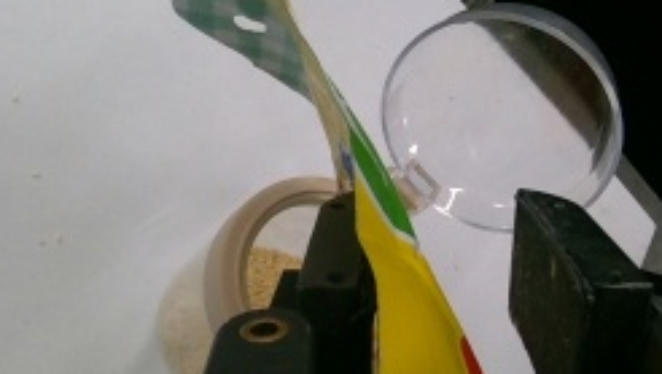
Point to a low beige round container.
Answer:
(254, 262)

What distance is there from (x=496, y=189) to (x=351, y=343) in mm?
140

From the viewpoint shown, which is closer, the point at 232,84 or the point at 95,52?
the point at 95,52

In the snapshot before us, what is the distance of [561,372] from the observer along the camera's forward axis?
81 mm

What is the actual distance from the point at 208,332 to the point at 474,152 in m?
0.147

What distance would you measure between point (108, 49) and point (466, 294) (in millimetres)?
234

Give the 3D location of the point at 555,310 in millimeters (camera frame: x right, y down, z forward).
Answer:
(34, 18, 83)

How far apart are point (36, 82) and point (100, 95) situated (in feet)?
0.087

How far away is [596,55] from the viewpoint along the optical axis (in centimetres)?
16.7

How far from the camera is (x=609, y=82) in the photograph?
16.2 cm

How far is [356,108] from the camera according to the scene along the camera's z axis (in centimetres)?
36.0

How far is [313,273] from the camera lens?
8.7cm

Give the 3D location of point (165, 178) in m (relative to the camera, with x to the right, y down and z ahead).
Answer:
(-0.078, -0.003, 0.289)

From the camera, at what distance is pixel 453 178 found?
0.213 m

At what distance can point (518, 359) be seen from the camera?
0.344 meters

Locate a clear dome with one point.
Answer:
(501, 111)

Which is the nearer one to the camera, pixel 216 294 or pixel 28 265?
pixel 216 294

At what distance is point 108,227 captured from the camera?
0.882 feet

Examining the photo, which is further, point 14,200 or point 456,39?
point 14,200
